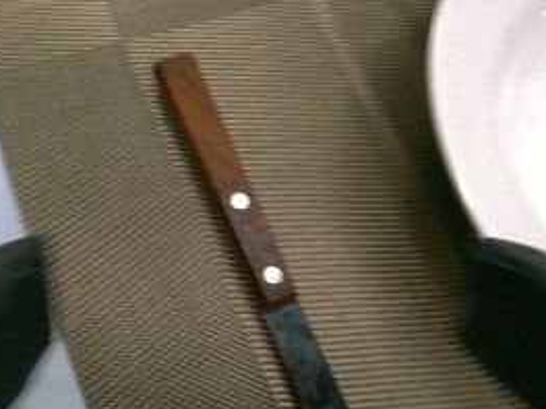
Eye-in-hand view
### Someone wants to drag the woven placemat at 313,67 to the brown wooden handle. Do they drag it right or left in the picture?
left

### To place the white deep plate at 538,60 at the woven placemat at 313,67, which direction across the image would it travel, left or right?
left

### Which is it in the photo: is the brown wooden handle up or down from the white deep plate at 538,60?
down

